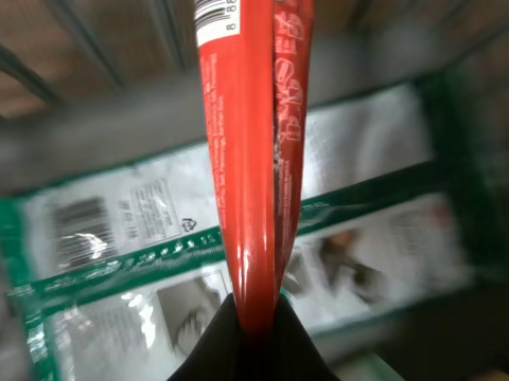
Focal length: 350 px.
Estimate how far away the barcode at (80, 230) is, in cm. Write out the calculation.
True size ≈ 3.5 cm
Edge pixels: (74, 203), (88, 263)
Size in the image = √((88 − 74)² + (263 − 203)²) = 62 px
Distance from the camera = focal length × true size ÷ size in the image = 350 × 3.5 ÷ 62 = 19.8 cm
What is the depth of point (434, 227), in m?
0.207
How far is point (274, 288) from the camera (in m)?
0.073
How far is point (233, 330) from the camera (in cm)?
7.1
